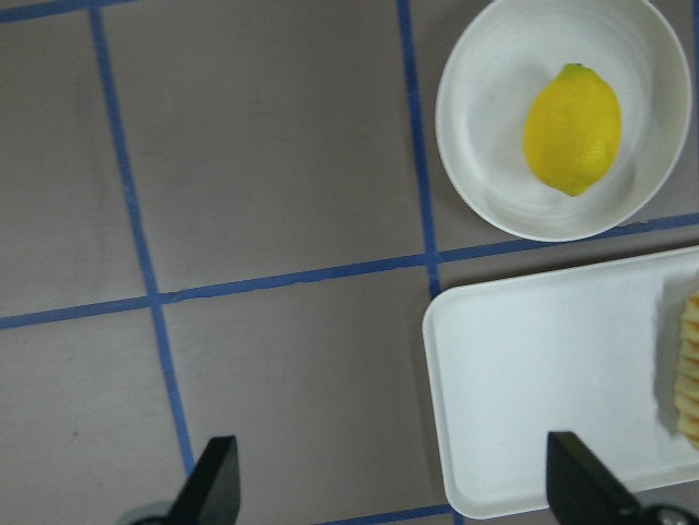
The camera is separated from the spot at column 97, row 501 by 46.6 centimeters.
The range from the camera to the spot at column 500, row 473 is 47.1 centimeters.
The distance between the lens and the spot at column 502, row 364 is 45.2 centimeters.
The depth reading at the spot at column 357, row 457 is 46.6 centimeters.
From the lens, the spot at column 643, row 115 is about 41.1 centimeters away.
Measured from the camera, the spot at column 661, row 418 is 46.6 centimeters away.
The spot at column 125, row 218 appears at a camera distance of 41.9 centimeters.
